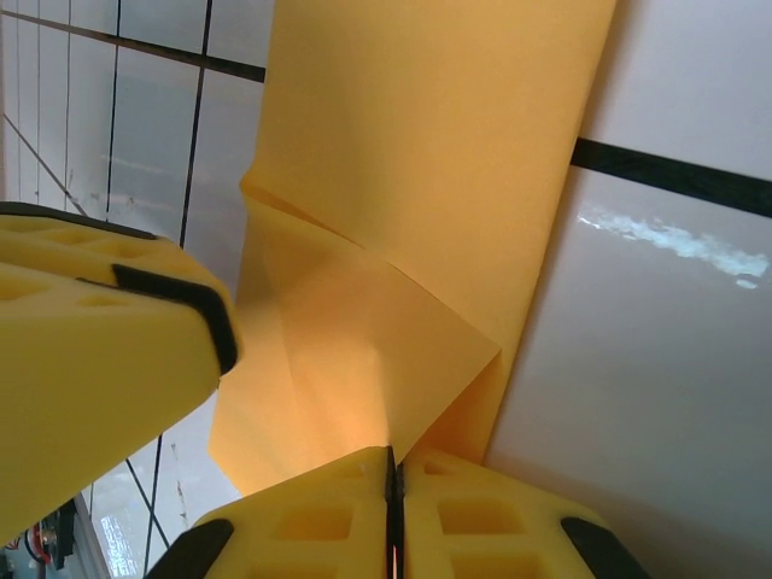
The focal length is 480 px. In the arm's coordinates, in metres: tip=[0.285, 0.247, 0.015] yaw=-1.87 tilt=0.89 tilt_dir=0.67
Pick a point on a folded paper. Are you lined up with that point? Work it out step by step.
Folded paper: pixel (434, 145)
Spot straight below the gripper: (414, 463)
Gap right in the picture: about 0.009 m
Gap up in the picture: about 0.062 m
Picture right, in the arm's axes = (cos(yaw), sin(yaw)) = (cos(-1.87), sin(-1.87)) = (-0.295, -0.956)
Picture up, in the arm's axes = (-sin(yaw), cos(yaw)) = (0.956, -0.295)
Move = gap right * picture right + gap up * picture up = 0.009 * (-0.295, -0.956) + 0.062 * (0.956, -0.295) = (0.057, -0.027) m
New position = tip + move = (0.285, 0.247) + (0.057, -0.027) = (0.342, 0.220) m
Length of the move = sqrt(0.057^2 + (-0.027)^2) = 0.063 m
Lined up (within 0.02 m)? 0.063 >= 0.02, so no
